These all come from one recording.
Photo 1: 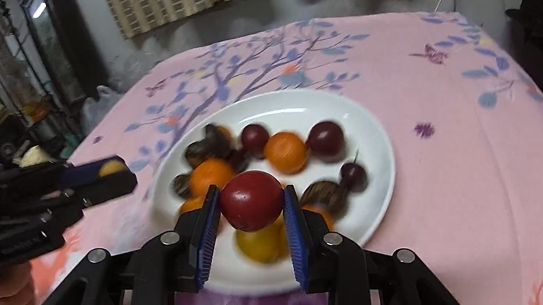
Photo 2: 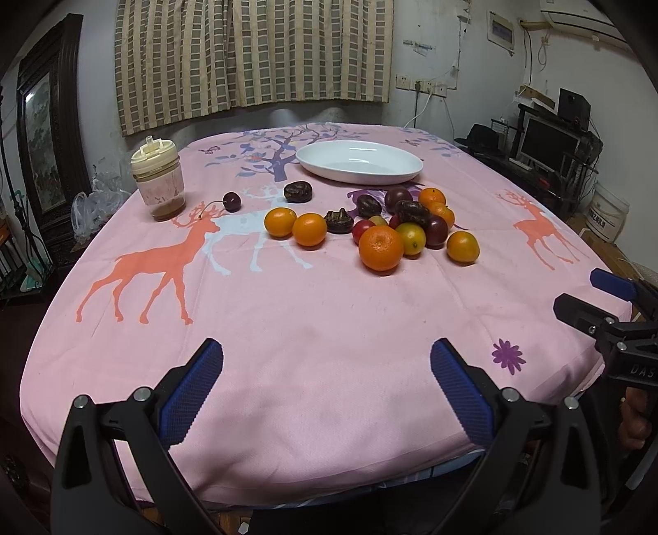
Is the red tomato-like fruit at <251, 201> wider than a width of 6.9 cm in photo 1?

No.

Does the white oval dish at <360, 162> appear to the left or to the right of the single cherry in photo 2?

right

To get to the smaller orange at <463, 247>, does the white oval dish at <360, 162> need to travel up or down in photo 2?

down

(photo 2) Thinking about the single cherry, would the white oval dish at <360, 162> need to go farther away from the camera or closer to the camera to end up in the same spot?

closer

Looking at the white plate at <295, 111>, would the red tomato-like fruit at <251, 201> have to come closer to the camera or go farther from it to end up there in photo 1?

farther

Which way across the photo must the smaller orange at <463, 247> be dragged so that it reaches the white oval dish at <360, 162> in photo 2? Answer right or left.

left

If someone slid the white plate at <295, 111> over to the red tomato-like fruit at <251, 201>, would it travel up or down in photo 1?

down

